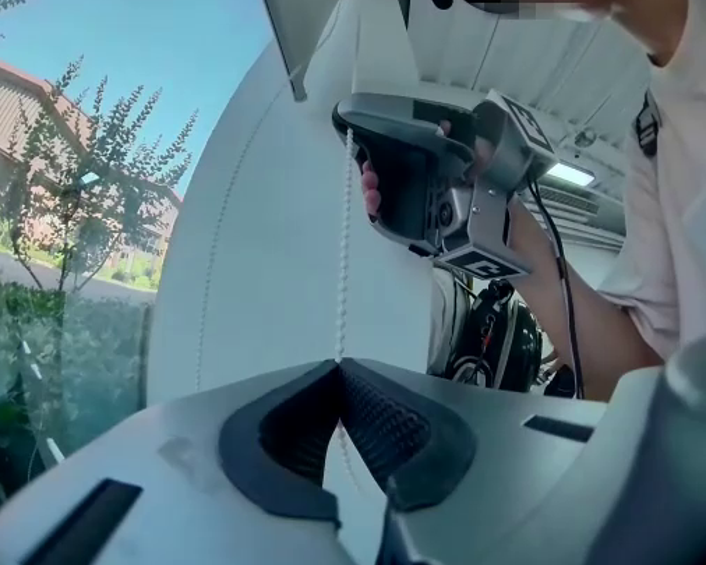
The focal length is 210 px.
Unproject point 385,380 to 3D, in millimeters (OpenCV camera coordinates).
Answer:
(14, 40, 83)

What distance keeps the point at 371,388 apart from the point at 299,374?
3.2 cm

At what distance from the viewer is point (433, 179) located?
0.503 ft

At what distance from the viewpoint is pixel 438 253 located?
0.548ft

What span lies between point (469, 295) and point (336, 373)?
681 mm

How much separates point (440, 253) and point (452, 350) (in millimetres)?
533

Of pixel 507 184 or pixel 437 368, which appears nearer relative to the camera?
pixel 507 184

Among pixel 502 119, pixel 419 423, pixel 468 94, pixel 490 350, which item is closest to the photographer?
pixel 419 423

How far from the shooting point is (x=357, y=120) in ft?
0.419

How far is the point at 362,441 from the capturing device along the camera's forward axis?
90 mm

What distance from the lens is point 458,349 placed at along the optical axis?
1.926 feet

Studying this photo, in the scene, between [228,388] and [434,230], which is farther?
[434,230]

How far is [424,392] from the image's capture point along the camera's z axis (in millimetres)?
72

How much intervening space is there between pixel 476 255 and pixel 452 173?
2.55 inches

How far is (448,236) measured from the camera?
0.480 feet

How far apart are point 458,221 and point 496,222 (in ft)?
0.086

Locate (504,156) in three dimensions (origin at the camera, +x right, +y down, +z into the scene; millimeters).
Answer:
(104, -81, 112)

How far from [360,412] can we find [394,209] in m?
0.144

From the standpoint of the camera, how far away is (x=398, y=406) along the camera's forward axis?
69 mm

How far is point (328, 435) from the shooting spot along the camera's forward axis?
0.313ft

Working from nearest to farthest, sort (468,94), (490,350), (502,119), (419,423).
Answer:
1. (419,423)
2. (502,119)
3. (490,350)
4. (468,94)

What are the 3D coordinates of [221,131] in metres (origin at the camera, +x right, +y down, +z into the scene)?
(-0.230, -0.264, 0.272)

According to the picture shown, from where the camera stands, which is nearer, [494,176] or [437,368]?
[494,176]
